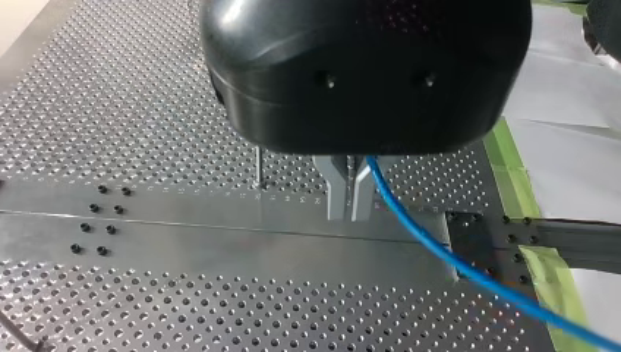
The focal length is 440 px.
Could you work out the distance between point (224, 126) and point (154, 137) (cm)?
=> ~10.1 cm
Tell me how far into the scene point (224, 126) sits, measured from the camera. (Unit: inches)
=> Looks like 26.4 in.
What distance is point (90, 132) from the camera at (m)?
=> Roughly 0.640 m from the viewpoint.
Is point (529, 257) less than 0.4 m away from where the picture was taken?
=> No
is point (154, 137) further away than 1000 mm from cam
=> No
